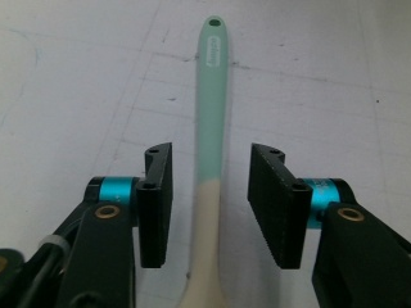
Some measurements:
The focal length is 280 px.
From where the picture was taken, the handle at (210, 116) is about 13.7 centimeters away.
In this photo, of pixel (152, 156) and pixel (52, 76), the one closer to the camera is pixel (152, 156).
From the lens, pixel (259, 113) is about 14.2 centimeters away.
